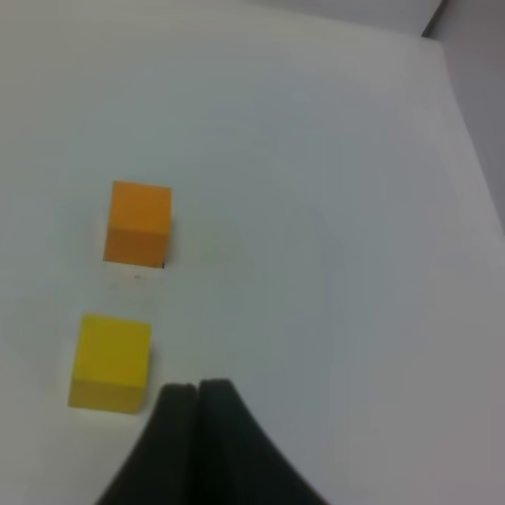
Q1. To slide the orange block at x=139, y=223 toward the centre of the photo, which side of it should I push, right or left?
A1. Left

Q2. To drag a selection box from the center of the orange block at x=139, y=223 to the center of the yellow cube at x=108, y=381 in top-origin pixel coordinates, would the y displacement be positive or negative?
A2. Positive

